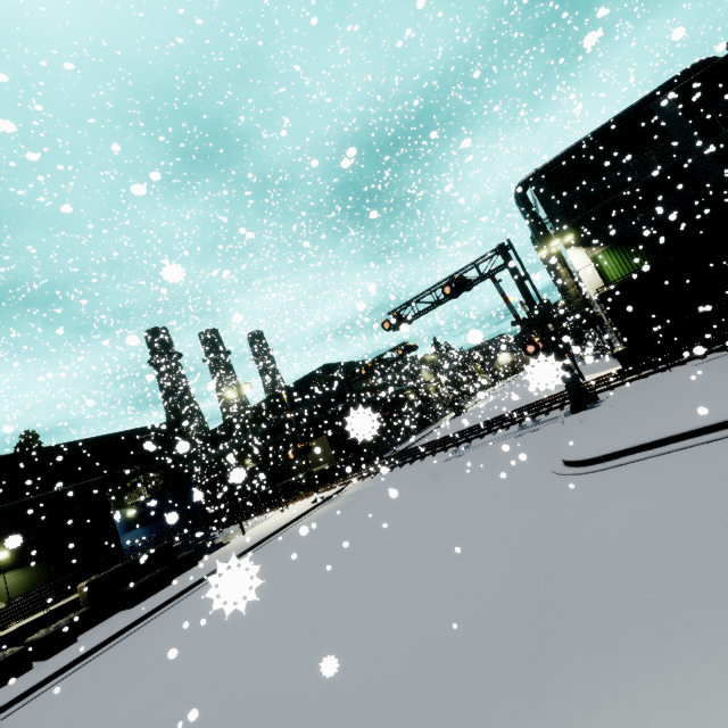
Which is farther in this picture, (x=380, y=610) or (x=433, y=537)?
(x=433, y=537)

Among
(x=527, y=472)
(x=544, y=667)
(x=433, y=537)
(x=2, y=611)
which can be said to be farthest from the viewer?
(x=2, y=611)

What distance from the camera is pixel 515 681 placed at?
4.21 m

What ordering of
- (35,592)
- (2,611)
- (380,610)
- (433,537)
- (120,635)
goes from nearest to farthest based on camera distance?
1. (380,610)
2. (433,537)
3. (120,635)
4. (2,611)
5. (35,592)

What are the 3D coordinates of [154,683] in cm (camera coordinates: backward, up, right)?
(-829, -727, -478)

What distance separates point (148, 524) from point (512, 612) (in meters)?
31.4

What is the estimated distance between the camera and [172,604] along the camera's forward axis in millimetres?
14438

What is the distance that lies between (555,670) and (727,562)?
265 centimetres

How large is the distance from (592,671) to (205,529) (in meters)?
33.8

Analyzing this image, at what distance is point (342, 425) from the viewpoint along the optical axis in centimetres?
3719

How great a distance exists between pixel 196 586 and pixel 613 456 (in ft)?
55.0

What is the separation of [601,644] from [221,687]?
22.0 ft

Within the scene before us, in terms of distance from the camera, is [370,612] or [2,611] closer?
[370,612]

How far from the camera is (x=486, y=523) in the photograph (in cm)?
915

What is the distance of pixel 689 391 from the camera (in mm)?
12047

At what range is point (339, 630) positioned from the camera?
7.07m

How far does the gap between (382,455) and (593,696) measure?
34.3m

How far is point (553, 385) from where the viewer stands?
182 centimetres

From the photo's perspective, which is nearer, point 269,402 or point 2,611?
point 2,611

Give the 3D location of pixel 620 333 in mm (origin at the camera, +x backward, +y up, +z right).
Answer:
(-21125, 1749, 14887)

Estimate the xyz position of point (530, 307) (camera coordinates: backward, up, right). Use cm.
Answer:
(-1853, 287, 848)

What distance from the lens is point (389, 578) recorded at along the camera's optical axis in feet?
27.6

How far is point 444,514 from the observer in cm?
1128
